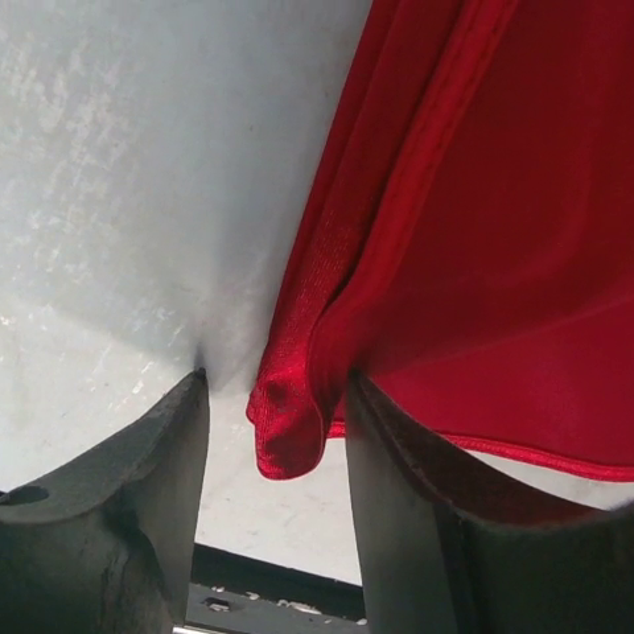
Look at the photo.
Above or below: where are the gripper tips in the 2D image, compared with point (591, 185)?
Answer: below
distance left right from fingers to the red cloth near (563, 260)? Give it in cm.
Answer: right 6.3
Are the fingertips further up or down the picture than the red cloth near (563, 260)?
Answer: down
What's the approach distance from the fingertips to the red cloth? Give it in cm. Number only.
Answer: 0.6
